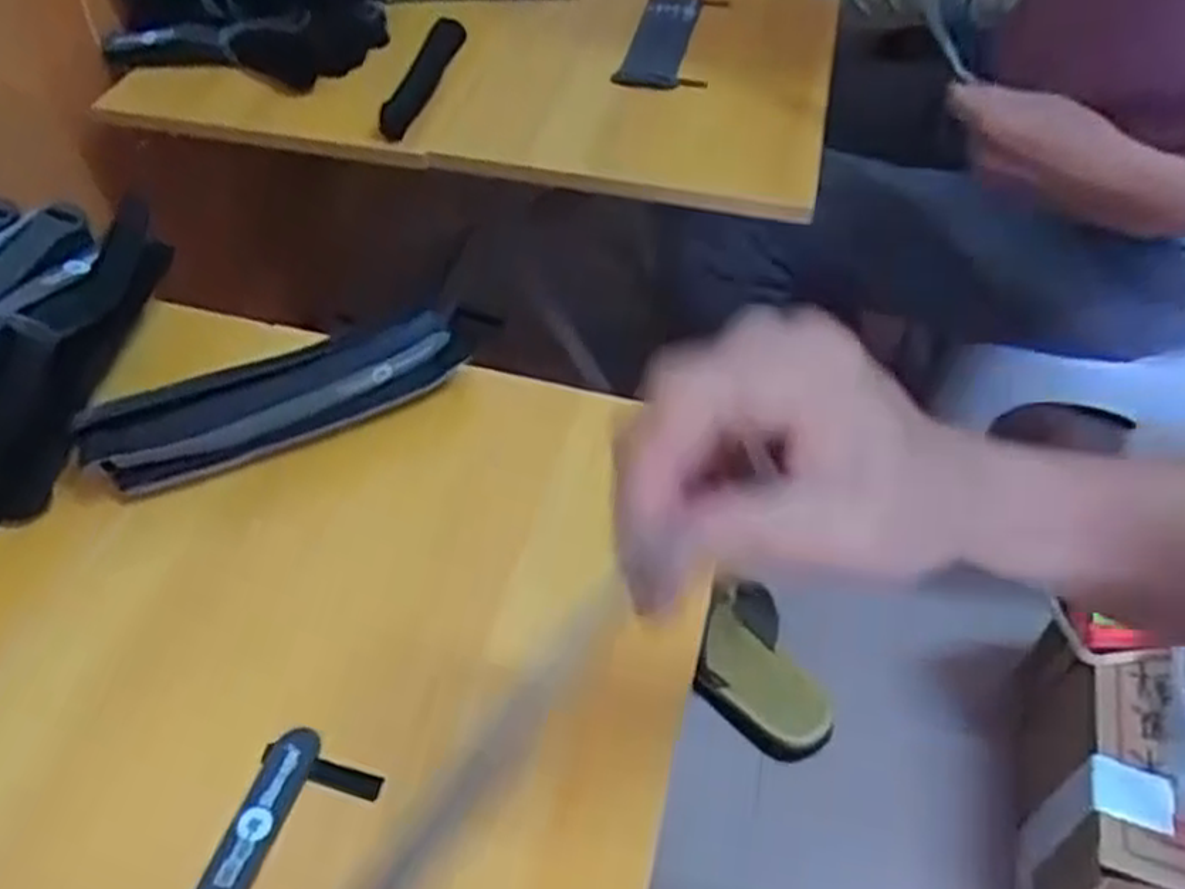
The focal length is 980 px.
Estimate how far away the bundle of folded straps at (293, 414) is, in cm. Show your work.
Opposite edges: (78, 462), (469, 350)
True span ≈ 22.0 cm
Apparent span = sqrt((469 - 78)^2 + (462 - 350)^2) = 407 px
Depth = focal length * true span / apparent span = 980 * 22.0 / 407 = 53.0 cm
